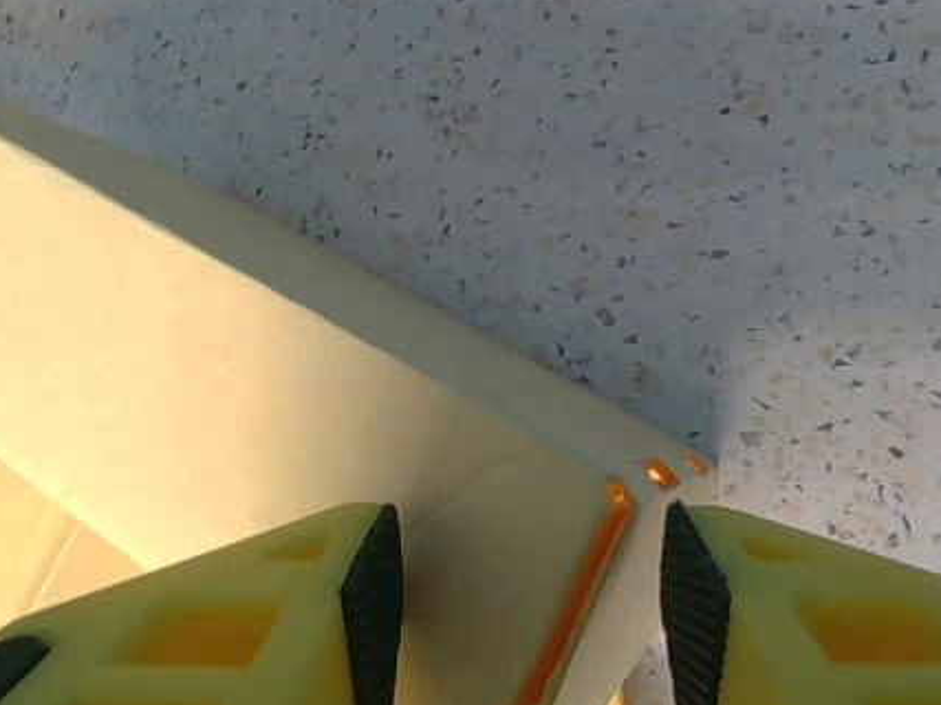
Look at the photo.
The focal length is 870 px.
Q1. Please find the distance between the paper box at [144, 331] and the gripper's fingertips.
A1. 5.7cm.

